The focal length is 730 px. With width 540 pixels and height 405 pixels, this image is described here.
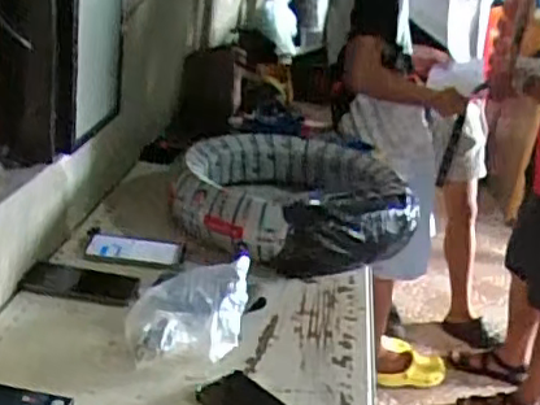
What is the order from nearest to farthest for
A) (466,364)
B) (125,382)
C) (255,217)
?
(125,382) < (255,217) < (466,364)

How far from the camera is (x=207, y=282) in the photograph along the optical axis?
3.393 feet

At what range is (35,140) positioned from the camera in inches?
44.74

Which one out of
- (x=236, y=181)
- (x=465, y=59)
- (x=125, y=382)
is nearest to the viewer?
(x=125, y=382)

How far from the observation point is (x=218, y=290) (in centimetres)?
102.1

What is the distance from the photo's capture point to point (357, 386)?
99.3 cm

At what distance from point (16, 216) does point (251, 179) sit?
70.9 cm

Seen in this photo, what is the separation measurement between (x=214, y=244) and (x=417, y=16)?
914mm

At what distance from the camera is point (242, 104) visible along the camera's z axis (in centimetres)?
211.4

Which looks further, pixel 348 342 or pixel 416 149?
pixel 416 149

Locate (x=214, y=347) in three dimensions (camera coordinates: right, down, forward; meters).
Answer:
(-0.075, 0.198, 1.000)

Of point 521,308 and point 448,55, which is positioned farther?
point 521,308

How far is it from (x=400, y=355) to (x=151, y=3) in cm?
148.7

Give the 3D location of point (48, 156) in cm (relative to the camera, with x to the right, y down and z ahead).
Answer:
(-34.5, -7.2, 114.7)

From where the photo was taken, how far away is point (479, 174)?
9.210 feet

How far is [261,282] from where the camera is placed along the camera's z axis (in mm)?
1197

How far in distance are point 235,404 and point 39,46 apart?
1.895 ft

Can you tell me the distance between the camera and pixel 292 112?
248.3 cm

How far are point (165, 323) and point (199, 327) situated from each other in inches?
1.88

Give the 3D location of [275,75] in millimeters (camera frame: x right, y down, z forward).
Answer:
(19, -404, 2323)

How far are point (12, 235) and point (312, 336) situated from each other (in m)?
0.460

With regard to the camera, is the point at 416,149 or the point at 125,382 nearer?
the point at 125,382

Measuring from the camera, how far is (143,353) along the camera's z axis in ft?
3.225
